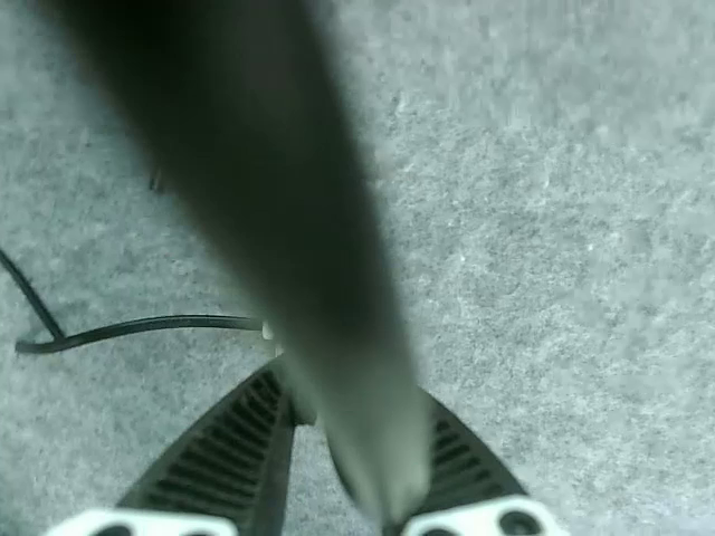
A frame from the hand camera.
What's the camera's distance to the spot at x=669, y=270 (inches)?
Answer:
8.1 in
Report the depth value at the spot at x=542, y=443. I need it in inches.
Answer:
8.5 in
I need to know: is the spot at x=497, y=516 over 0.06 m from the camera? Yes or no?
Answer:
yes
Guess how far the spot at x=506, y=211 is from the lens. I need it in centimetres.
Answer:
20.9 cm
